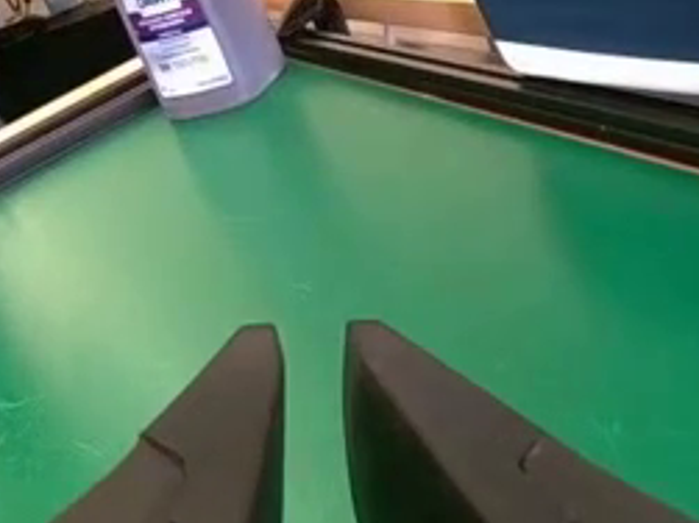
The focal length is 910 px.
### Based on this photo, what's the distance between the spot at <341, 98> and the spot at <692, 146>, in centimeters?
27.9 centimeters

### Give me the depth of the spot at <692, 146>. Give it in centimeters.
44.9 centimeters

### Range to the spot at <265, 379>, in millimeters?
90 millimeters

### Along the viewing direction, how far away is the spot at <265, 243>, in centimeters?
52.1 centimeters

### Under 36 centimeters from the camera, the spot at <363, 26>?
no

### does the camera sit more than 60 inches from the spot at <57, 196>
no

